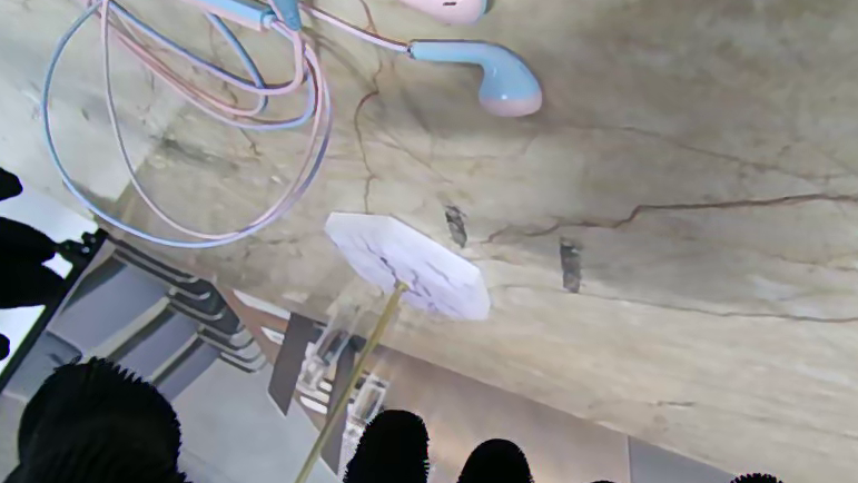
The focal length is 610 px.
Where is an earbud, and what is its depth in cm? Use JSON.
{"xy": [511, 92], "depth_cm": 16.3}
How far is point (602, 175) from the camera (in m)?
0.18
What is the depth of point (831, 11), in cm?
10.4
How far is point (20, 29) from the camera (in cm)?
28.3
